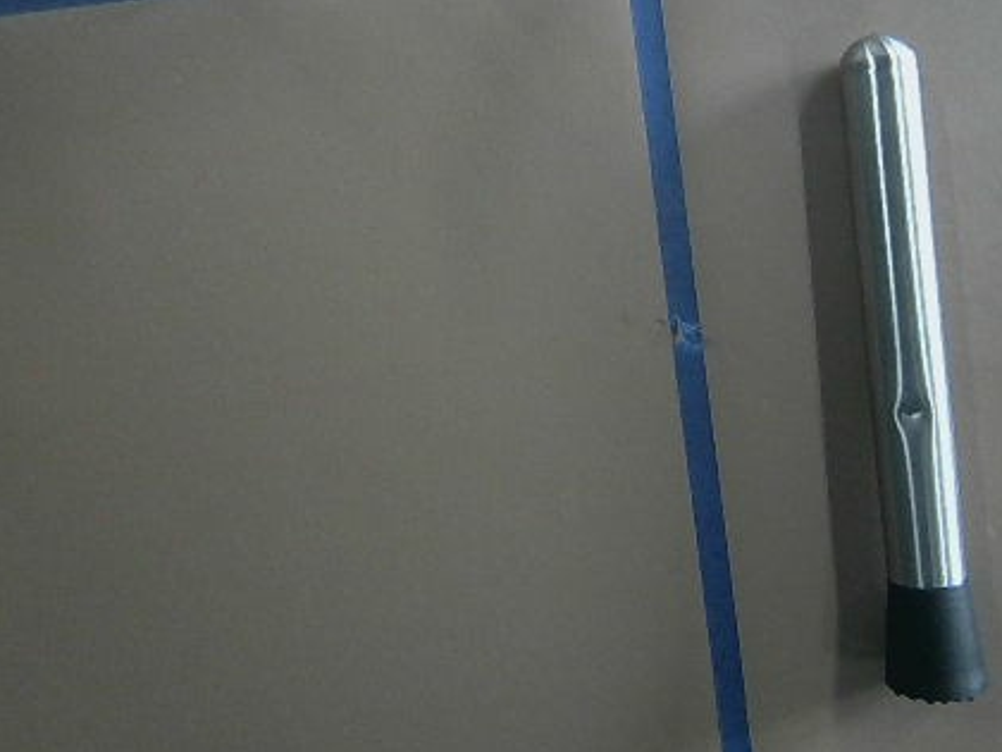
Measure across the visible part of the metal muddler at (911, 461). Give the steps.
Real size: about 20.8 cm
Edge pixels: (864, 40), (938, 700)
Size in the image = sqrt((938 - 864)^2 + (700 - 40)^2) = 664 px
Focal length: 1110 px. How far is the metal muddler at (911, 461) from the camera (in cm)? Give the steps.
Distance = focal length * real size / size in the image = 1110 * 20.8 / 664 = 34.8 cm
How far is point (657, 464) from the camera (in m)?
0.363
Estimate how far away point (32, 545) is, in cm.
35.7
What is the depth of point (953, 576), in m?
0.347
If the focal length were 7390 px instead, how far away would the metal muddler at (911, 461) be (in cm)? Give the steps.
Distance = focal length * real size / size in the image = 7390 * 20.8 / 664 = 231.5 cm
